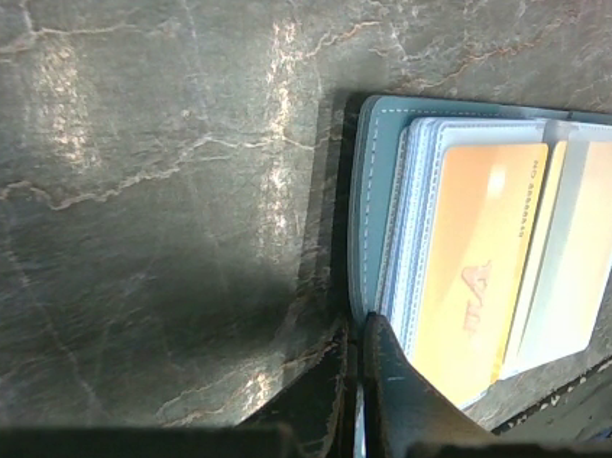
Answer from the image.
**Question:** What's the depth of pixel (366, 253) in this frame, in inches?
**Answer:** Approx. 5.5 in

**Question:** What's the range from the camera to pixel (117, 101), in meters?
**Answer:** Approx. 0.101 m

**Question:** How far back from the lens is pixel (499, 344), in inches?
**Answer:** Approx. 7.4 in

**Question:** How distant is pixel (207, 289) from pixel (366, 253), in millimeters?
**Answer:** Approx. 39 mm

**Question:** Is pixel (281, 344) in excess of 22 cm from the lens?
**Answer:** No

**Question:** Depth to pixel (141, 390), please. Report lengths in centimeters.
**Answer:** Approx. 12.1 cm

